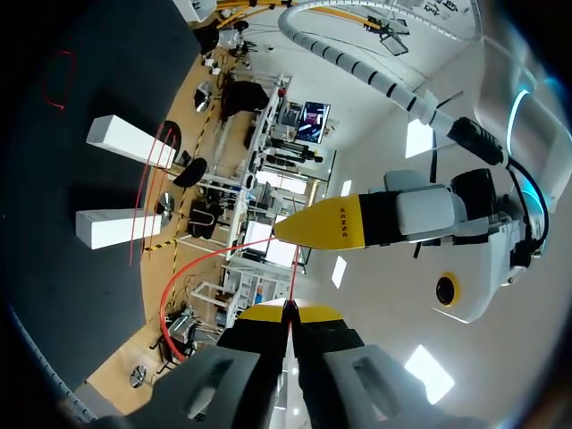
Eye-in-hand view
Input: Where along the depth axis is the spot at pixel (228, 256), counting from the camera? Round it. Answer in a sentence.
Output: The estimated depth of the spot at pixel (228, 256) from the camera is 2.0 metres.
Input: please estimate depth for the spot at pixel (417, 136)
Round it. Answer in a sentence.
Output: The depth of the spot at pixel (417, 136) is 1.9 metres.
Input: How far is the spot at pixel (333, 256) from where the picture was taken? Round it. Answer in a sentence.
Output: The depth at the spot at pixel (333, 256) is 4.4 metres.
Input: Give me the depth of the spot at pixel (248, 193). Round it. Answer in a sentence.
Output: In this image, the depth of the spot at pixel (248, 193) is roughly 2.1 metres.
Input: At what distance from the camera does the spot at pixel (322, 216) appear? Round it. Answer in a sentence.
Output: The photo places the spot at pixel (322, 216) at a depth of 0.1 metres.
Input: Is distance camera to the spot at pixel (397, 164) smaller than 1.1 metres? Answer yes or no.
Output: no
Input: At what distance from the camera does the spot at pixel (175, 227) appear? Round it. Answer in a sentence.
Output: Measured from the camera, the spot at pixel (175, 227) is 2.0 metres away.
